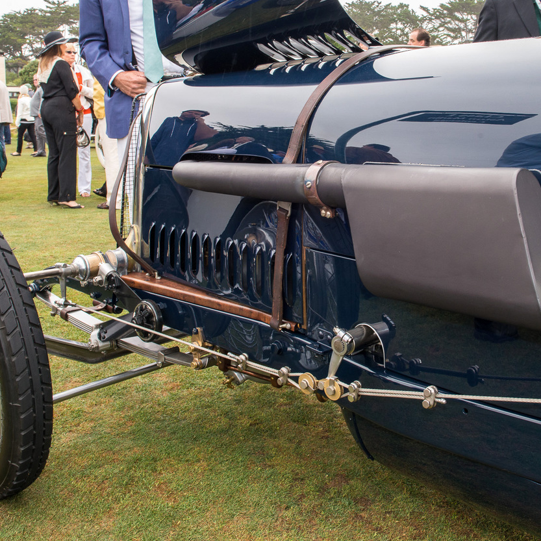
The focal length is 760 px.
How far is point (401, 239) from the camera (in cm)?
160.9
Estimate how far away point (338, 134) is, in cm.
187.5
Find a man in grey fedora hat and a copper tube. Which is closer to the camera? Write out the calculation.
Man in grey fedora hat: pixel (125, 13), depth ≈ 318.1 cm
Copper tube: pixel (191, 297), depth ≈ 221.3 cm
Depths: 221.3 < 318.1
Answer: copper tube
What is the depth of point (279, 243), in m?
1.970
